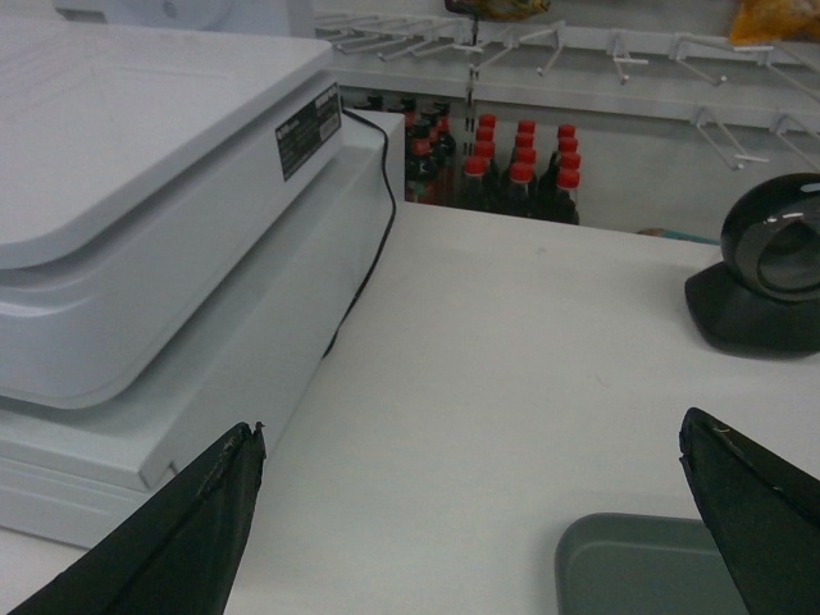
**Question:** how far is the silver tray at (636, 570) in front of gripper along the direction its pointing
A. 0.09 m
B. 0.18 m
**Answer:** A

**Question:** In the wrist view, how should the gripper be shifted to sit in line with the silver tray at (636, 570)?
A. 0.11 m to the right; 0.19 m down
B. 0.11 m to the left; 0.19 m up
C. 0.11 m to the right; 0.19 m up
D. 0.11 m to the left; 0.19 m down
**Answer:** A

